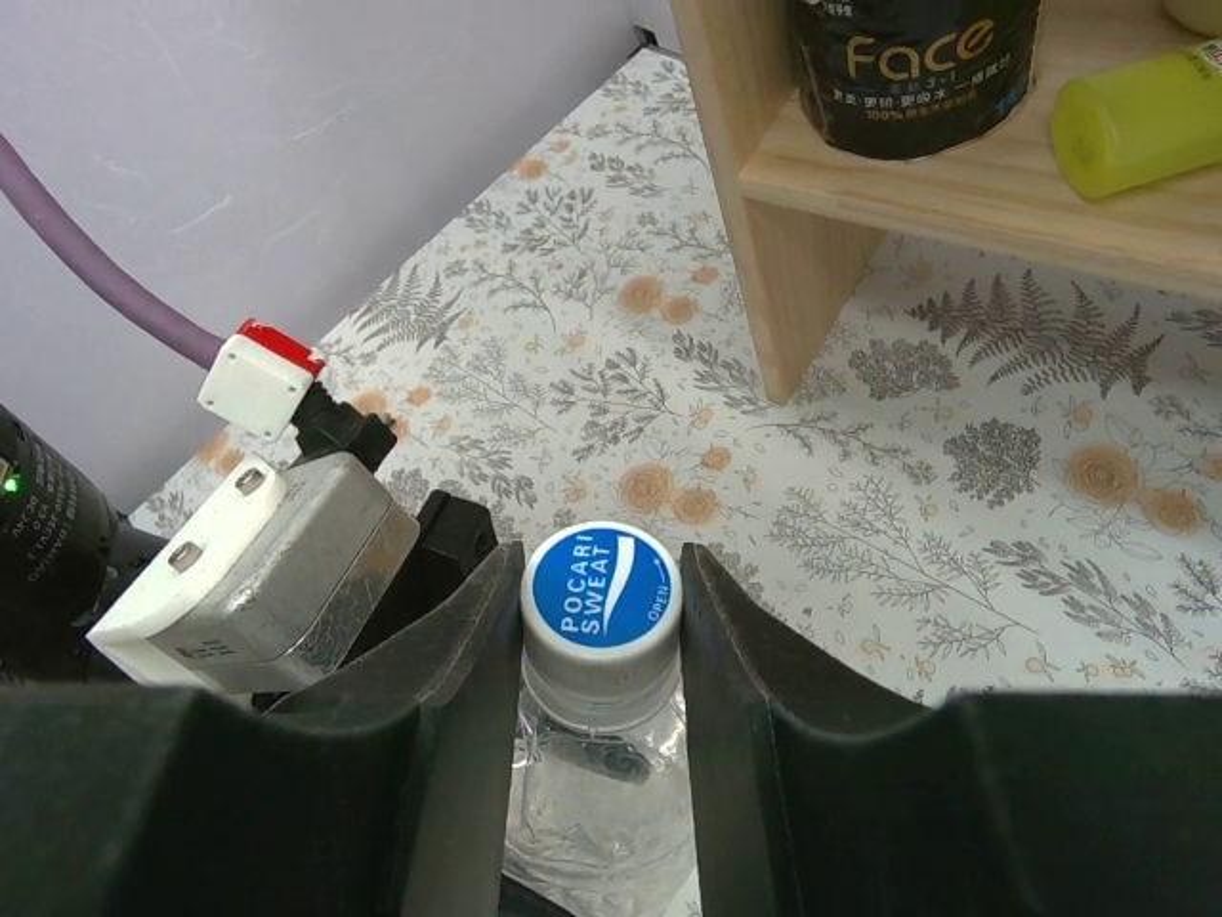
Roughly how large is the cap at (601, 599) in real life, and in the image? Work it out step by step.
Physical span ≈ 3.8 cm
Endpoints: (601, 522), (601, 730)
Span in the image = 730 − 522 = 208 px
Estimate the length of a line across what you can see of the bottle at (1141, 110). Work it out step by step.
Physical span ≈ 4.2 cm
Endpoints: (1129, 66), (1161, 178)
Span in the image = √((1161 − 1129)² + (178 − 66)²) = 116 px
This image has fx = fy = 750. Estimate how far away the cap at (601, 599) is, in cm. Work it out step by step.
Distance = focal length × physical span ÷ span in the image = 750 × 3.8 ÷ 208 = 13.7 cm
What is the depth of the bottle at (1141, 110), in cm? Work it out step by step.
Distance = focal length × physical span ÷ span in the image = 750 × 4.2 ÷ 116 = 27.2 cm
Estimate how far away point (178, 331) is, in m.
0.153
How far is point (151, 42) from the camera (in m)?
0.546
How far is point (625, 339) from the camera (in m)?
0.614
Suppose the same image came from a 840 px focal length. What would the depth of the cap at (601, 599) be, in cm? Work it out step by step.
Distance = focal length × physical span ÷ span in the image = 840 × 3.8 ÷ 208 = 15.3 cm
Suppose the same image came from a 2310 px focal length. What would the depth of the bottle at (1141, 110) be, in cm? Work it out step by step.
Distance = focal length × physical span ÷ span in the image = 2310 × 4.2 ÷ 116 = 83.6 cm
